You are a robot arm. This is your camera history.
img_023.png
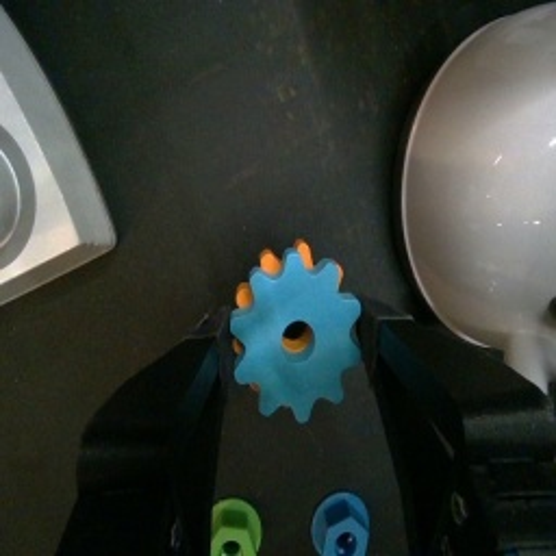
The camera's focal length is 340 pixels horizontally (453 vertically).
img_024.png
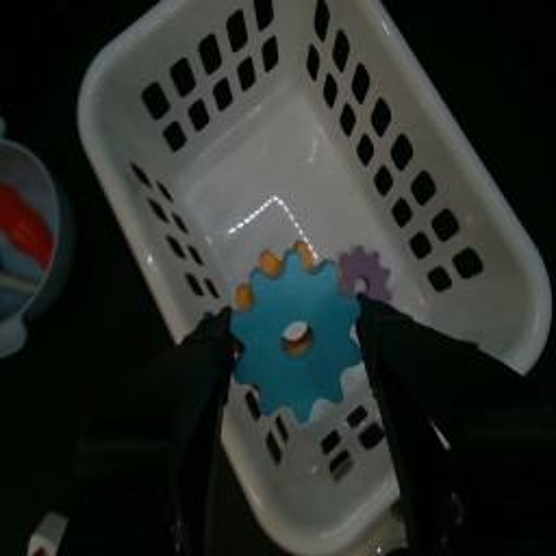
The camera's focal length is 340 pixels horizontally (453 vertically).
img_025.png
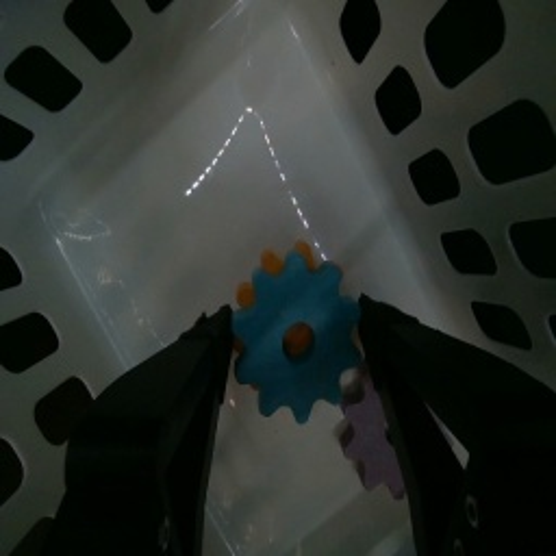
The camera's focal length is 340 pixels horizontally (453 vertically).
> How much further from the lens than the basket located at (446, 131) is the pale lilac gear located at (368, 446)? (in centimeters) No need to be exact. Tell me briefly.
Around 5 cm, I think.
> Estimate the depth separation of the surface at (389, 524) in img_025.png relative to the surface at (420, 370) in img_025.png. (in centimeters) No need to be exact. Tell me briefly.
The surface at (389, 524) in img_025.png is 8 cm farther back.
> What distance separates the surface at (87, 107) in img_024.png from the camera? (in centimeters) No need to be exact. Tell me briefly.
Close to 22 cm.
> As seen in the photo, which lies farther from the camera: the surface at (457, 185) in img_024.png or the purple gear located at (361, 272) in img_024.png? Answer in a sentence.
The purple gear located at (361, 272) in img_024.png is more distant.
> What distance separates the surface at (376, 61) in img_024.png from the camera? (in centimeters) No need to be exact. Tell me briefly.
It's 23 cm away.
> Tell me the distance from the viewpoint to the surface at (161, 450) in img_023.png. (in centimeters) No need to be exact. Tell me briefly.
7 cm from the camera.
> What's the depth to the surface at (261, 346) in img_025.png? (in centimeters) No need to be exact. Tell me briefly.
About 13 cm.
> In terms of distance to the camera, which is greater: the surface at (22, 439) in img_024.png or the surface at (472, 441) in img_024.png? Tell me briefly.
I think the surface at (22, 439) in img_024.png.
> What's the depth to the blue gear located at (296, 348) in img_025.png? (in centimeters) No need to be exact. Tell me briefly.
I'd say 13 cm.
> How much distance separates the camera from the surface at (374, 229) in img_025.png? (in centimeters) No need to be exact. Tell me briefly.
It's 16 cm away.
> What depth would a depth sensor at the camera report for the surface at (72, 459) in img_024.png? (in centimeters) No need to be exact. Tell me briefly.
Depth: 30 cm.
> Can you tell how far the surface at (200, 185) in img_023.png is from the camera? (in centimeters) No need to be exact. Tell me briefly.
Looks like 18 cm.
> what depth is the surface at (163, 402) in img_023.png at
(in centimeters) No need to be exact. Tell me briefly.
It's 8 cm away.
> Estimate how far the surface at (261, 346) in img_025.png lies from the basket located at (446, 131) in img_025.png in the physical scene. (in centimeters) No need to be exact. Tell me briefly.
~8 cm
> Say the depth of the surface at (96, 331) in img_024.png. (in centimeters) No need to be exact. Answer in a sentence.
The camera is 32 cm from the surface at (96, 331) in img_024.png.
